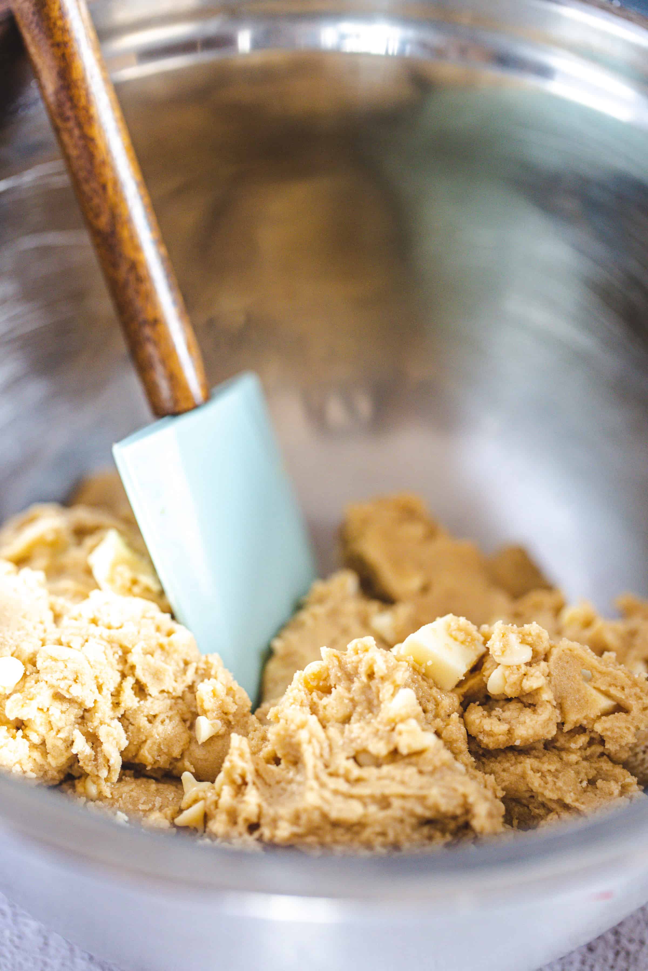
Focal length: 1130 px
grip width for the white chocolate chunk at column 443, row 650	0.015 m
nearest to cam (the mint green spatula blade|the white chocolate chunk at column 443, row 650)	the white chocolate chunk
